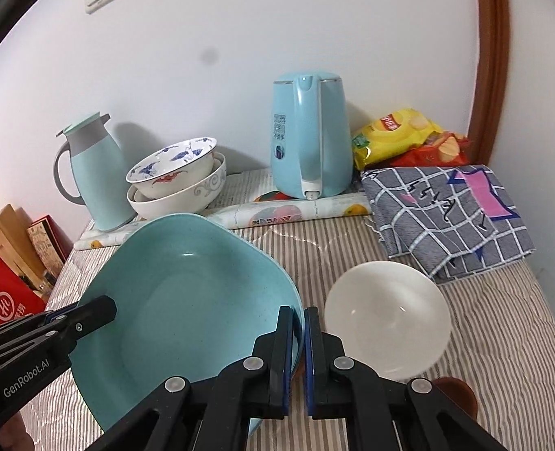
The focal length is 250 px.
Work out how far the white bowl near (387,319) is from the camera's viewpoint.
roughly 0.238 metres
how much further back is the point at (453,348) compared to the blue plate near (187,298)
roughly 0.051 metres
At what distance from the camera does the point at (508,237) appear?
roughly 0.261 metres
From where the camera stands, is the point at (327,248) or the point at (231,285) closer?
the point at (231,285)
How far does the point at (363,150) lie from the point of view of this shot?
roughly 0.414 metres
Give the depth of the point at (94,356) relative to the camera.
roughly 0.118 metres
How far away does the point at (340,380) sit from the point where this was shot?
roughly 0.066 metres
